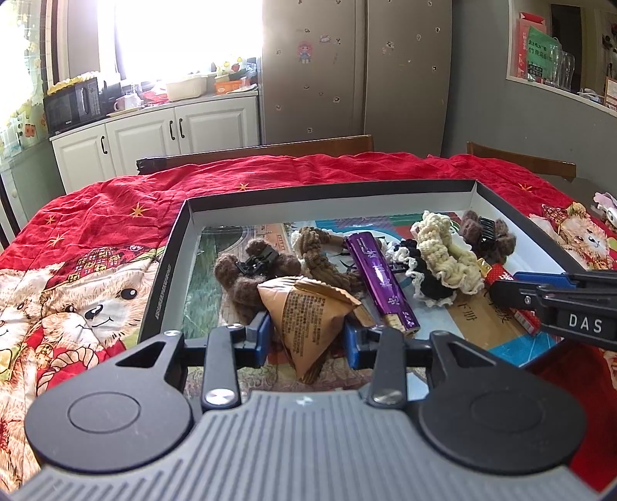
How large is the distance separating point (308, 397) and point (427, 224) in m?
0.166

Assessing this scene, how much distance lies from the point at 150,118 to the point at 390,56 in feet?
4.160

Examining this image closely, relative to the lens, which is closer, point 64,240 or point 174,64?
point 64,240

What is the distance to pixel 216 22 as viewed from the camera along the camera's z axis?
1.415 meters

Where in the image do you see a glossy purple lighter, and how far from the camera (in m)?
[382,284], 0.176 m

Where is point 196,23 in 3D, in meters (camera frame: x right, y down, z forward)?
(-0.731, -1.488, 1.394)

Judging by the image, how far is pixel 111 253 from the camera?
0.790 ft

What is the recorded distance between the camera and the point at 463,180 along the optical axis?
29.0 cm

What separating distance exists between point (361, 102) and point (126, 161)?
133.6 cm

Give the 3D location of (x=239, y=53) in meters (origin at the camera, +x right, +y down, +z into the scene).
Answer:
(-0.406, -1.166, 1.436)

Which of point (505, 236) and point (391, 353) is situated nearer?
point (391, 353)

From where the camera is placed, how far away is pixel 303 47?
974mm

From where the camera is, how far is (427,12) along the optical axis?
3.023 feet

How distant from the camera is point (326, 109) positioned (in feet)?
3.768

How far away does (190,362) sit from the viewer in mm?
91

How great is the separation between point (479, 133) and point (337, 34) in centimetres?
79.6

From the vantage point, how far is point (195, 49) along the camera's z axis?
4.908 feet

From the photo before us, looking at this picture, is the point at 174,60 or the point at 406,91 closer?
the point at 406,91
